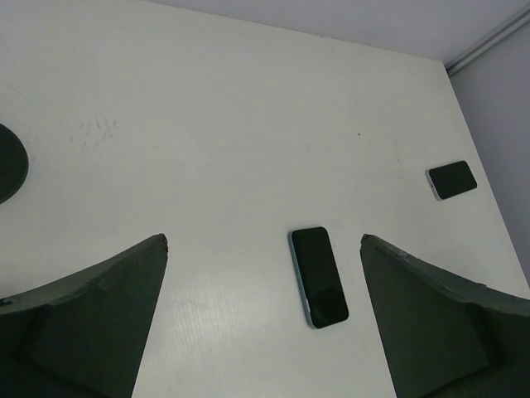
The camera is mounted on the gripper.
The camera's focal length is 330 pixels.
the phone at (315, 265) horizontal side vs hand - Right
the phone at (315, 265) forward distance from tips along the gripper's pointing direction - 16 centimetres
